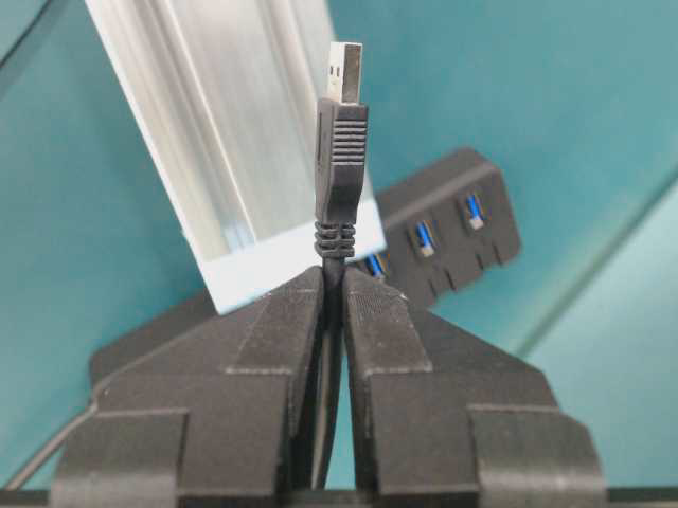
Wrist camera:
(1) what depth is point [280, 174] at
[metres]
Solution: 0.220 metres
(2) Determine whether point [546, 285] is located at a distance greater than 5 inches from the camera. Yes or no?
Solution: yes
